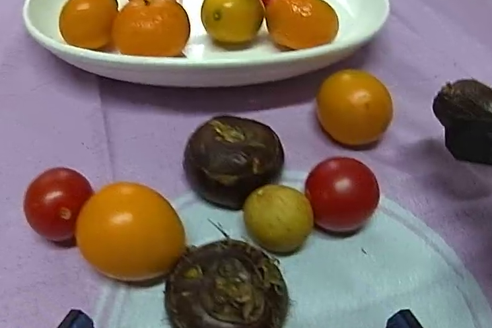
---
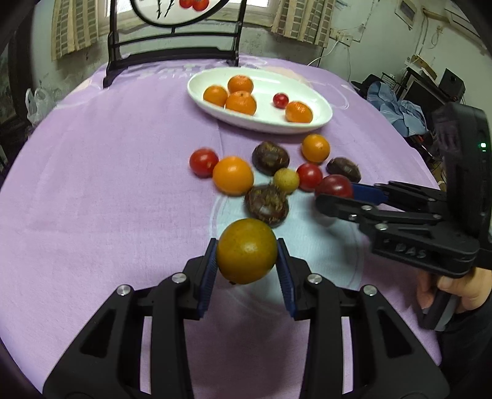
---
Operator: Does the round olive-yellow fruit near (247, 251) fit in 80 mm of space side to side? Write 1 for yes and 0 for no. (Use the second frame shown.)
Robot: 1
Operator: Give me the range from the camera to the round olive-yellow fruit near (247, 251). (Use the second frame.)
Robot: Along the camera's viewing axis, the round olive-yellow fruit near (247, 251) is 97 mm out.
